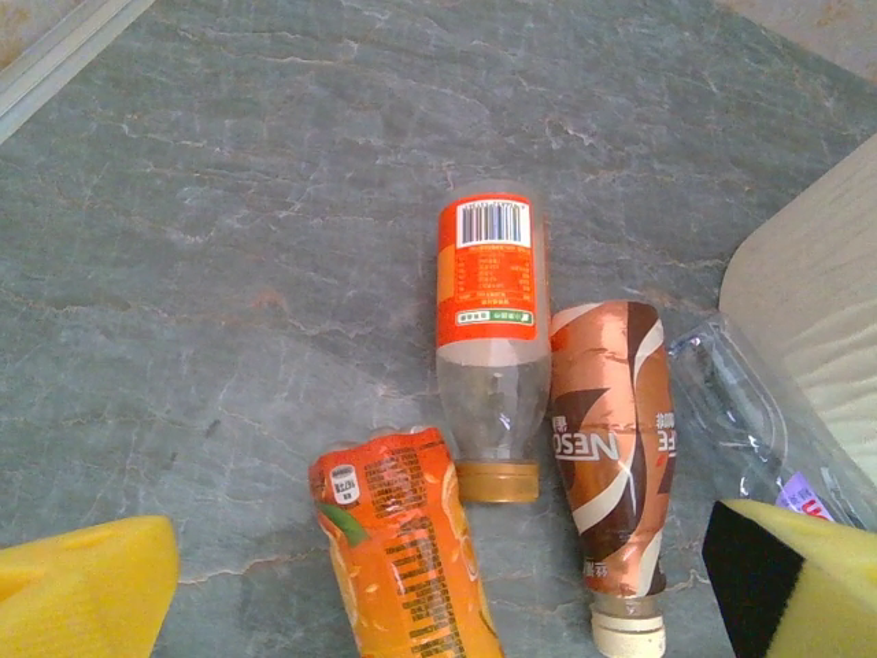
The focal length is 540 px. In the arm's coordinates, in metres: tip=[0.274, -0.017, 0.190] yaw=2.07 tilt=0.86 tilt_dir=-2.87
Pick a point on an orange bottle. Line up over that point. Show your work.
Orange bottle: at (404, 549)
Going straight down, the gripper lands at: (365, 537)
Error right in the image ≈ 0.015 m
Error up in the image ≈ -0.004 m
Image right, in the arm's axes = (cos(yaw), sin(yaw)) = (cos(2.07), sin(2.07)) = (-0.479, 0.878)
Image up, in the arm's axes = (-sin(yaw), cos(yaw)) = (-0.878, -0.479)
Move = error right × image right + error up × image up = 0.015 × (-0.479, 0.878) + (-0.004) × (-0.878, -0.479) = (-0.004, 0.015) m
New position = tip + move = (0.274, -0.017) + (-0.004, 0.015) = (0.270, -0.002) m
Length of the move = √((-0.004)² + 0.015²) = 0.016 m
Lined up already (within 0.02 m)? 0.016 < 0.02, so yes
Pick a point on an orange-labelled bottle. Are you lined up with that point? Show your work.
Orange-labelled bottle: at (489, 343)
Going straight down, the gripper lands at: (365, 537)
Error right in the image ≈ 0.055 m
Error up in the image ≈ 0.084 m
Image right, in the arm's axes = (cos(yaw), sin(yaw)) = (cos(2.07), sin(2.07)) = (-0.479, 0.878)
Image up, in the arm's axes = (-sin(yaw), cos(yaw)) = (-0.878, -0.479)
Move = error right × image right + error up × image up = 0.055 × (-0.479, 0.878) + 0.084 × (-0.878, -0.479) = (-0.100, 0.008) m
New position = tip + move = (0.274, -0.017) + (-0.100, 0.008) = (0.174, -0.009) m
Length of the move = √((-0.100)² + 0.008²) = 0.100 m
Lined up (within 0.02 m)? 0.100 ≥ 0.02, so no
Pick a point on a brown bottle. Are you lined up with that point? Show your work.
Brown bottle: at (613, 453)
Going straight down, the gripper lands at: (365, 537)
Error right in the image ≈ 0.112 m
Error up in the image ≈ 0.034 m
Image right, in the arm's axes = (cos(yaw), sin(yaw)) = (cos(2.07), sin(2.07)) = (-0.479, 0.878)
Image up, in the arm's axes = (-sin(yaw), cos(yaw)) = (-0.878, -0.479)
Move = error right × image right + error up × image up = 0.112 × (-0.479, 0.878) + 0.034 × (-0.878, -0.479) = (-0.084, 0.082) m
New position = tip + move = (0.274, -0.017) + (-0.084, 0.082) = (0.190, 0.065) m
Length of the move = √((-0.084)² + 0.082²) = 0.117 m
Lined up (within 0.02 m)? 0.117 ≥ 0.02, so no
